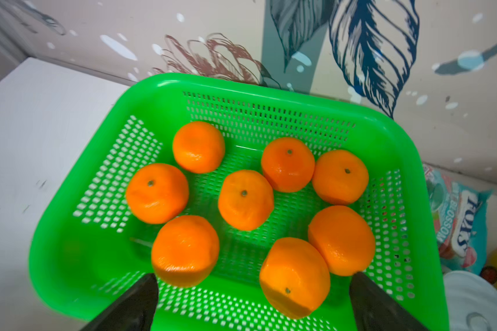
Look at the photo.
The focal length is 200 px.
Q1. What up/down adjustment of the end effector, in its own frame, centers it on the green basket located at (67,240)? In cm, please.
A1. The TCP, moving up or down in gripper coordinates to center on the green basket located at (67,240), needs to go 5.5 centimetres down.

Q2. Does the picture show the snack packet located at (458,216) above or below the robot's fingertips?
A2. The snack packet located at (458,216) appears above the robot's fingertips in the picture.

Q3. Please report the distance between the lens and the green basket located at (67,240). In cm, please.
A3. Maybe 19.3 centimetres.

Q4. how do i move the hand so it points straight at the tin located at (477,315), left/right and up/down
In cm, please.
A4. 22.2 centimetres right and 11.9 centimetres down should do it.

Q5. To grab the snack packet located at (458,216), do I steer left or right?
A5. Right, judging by the image.

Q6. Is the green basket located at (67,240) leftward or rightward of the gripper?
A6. I'd say left.

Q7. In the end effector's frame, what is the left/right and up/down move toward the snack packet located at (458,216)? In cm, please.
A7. In the gripper's own frame, pointing the fingers straight at the snack packet located at (458,216) calls for a shift of 27.9 centimetres right and 8.3 centimetres down.

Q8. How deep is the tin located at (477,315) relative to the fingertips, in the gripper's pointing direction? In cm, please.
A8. Still 5.3 centimetres.

